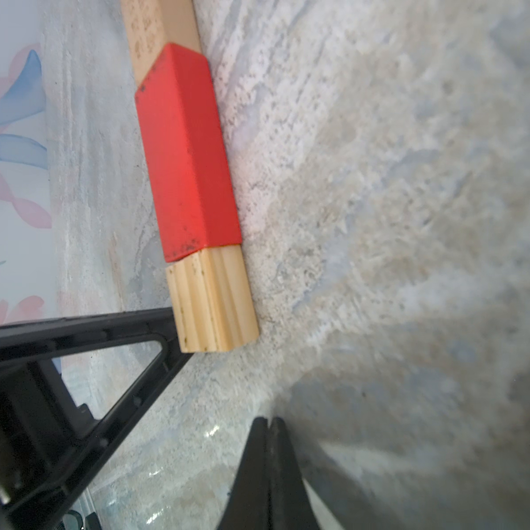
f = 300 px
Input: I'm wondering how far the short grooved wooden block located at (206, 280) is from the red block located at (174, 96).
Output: Close to 55 millimeters.
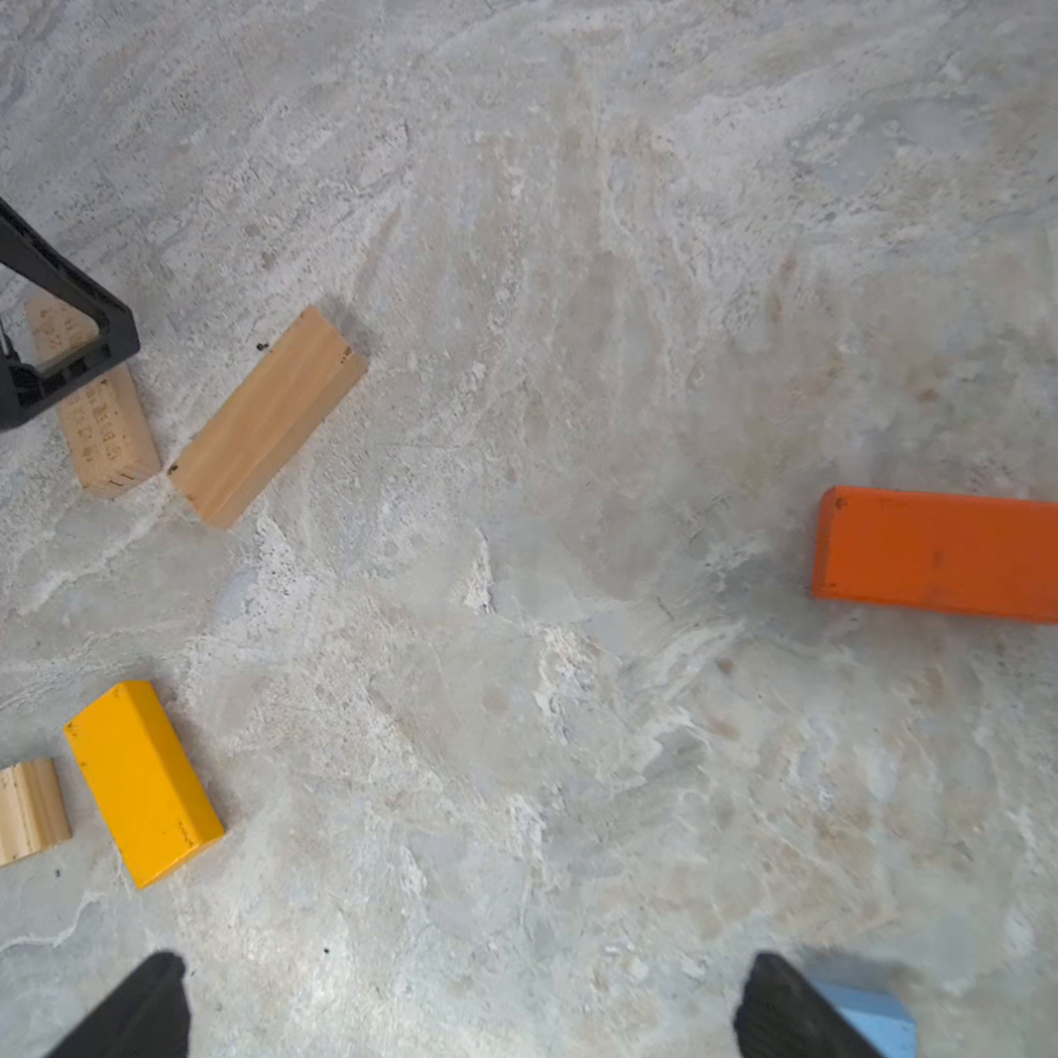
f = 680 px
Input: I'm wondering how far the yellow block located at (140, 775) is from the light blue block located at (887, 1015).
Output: Close to 235 millimeters.
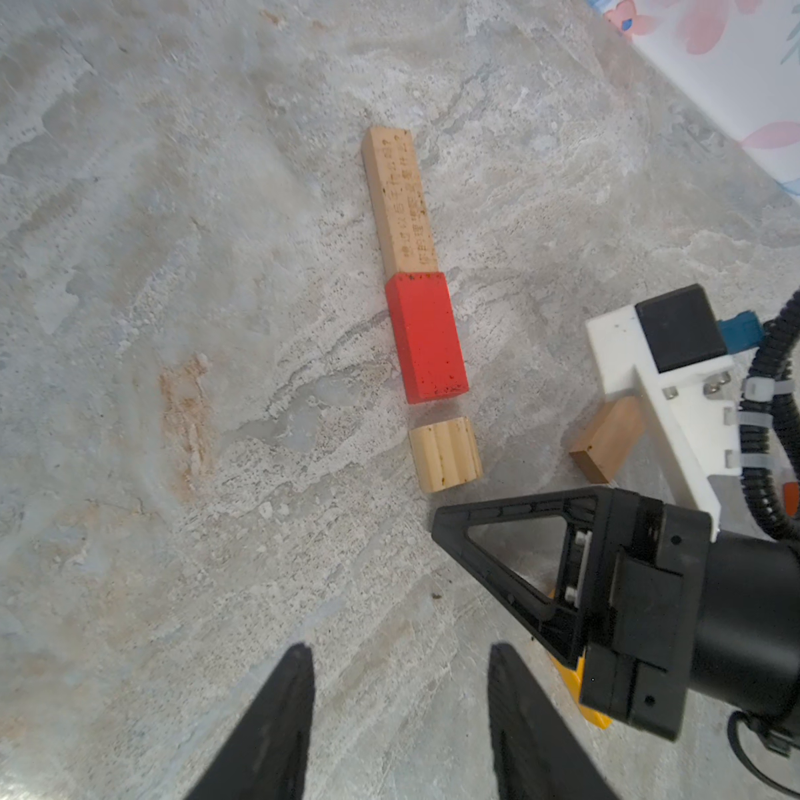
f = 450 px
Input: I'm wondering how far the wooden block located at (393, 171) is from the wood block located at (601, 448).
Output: Close to 181 millimeters.
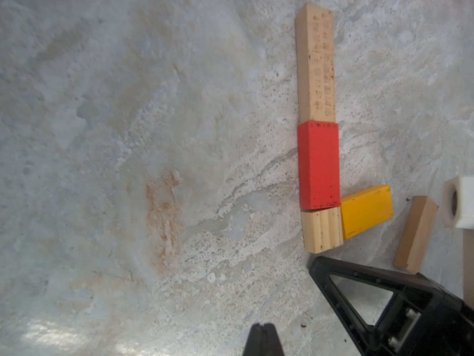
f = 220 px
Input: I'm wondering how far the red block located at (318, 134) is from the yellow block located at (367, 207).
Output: Close to 74 millimeters.
